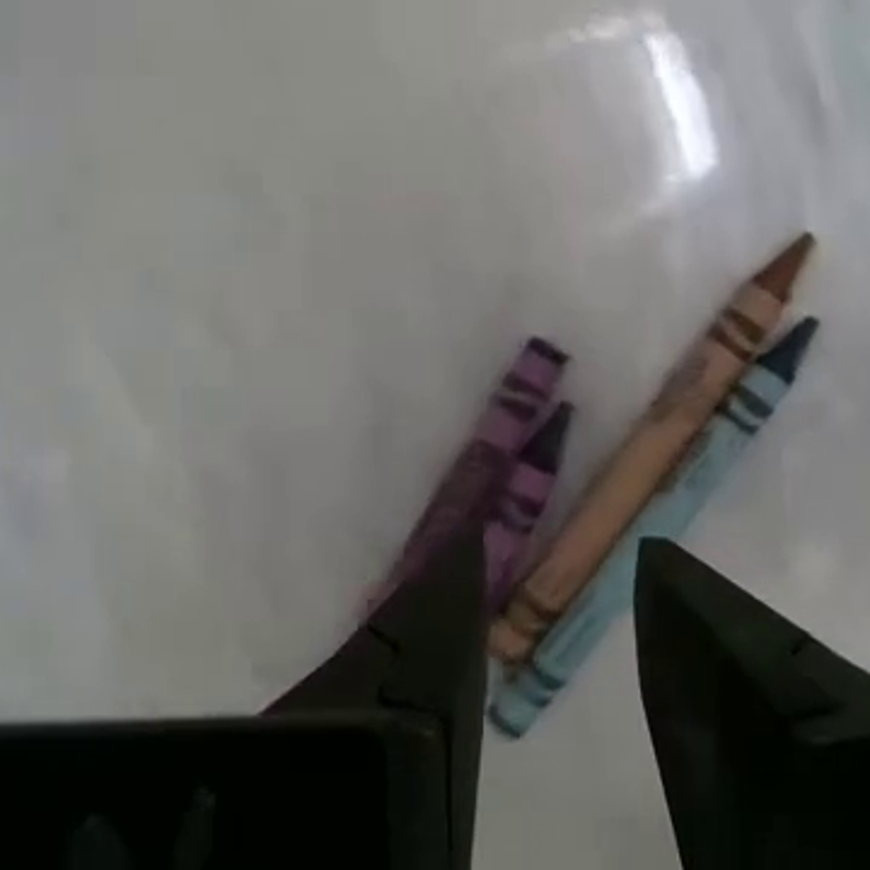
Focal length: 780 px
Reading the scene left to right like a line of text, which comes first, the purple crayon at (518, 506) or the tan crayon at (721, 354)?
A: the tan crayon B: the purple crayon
B
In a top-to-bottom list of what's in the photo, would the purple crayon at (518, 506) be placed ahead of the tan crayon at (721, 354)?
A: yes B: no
B
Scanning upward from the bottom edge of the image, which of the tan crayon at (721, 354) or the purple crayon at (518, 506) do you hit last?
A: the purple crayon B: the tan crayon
B
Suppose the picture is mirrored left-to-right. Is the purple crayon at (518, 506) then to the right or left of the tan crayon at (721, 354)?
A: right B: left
A
